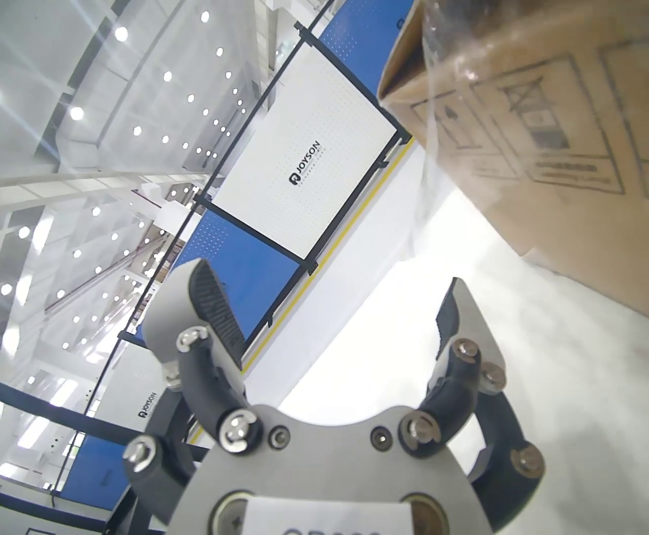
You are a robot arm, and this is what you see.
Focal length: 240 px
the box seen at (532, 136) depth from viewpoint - 7 cm.
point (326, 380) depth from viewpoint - 30 cm.
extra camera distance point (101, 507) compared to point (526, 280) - 205 cm.
